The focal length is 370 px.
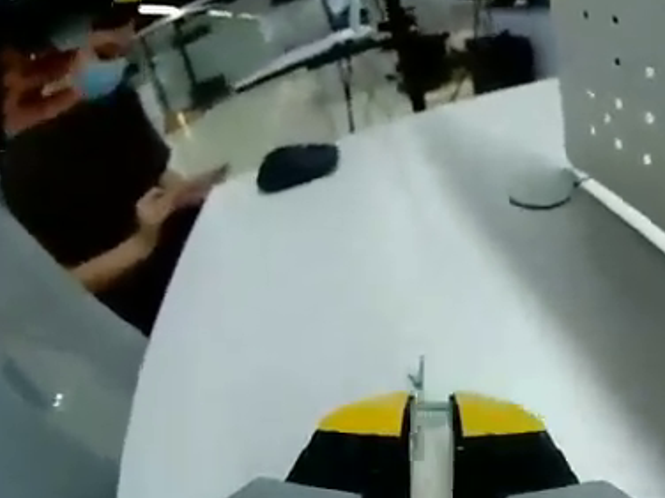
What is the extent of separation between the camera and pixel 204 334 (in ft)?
0.831

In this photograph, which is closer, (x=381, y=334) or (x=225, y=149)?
(x=381, y=334)

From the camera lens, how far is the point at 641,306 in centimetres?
13.6

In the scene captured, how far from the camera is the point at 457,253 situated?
0.223 m

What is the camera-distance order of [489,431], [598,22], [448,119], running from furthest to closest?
[448,119] → [598,22] → [489,431]

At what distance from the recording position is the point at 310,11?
14.776ft

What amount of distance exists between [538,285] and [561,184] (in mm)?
104

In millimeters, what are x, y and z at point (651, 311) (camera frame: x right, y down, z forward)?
(150, 35, 131)

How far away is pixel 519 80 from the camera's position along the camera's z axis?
197.8 centimetres

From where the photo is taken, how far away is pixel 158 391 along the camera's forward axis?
224 millimetres

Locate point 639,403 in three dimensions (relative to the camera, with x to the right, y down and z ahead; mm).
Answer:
(118, 68, 105)

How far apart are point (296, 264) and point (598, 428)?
0.223m

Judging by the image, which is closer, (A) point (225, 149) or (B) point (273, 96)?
(A) point (225, 149)

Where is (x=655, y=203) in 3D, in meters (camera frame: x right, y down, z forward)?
(0.177, -0.023, 0.150)

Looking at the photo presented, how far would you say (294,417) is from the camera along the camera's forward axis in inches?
6.86

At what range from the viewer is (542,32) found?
168.2 centimetres

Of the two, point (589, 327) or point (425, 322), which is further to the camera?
point (425, 322)

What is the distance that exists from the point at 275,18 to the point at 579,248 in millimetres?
5571

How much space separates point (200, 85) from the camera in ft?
16.170

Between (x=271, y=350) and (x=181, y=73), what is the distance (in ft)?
18.882

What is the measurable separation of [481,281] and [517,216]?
66 millimetres

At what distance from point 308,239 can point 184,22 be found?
5.783 meters

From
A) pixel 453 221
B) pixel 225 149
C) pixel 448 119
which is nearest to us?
pixel 453 221
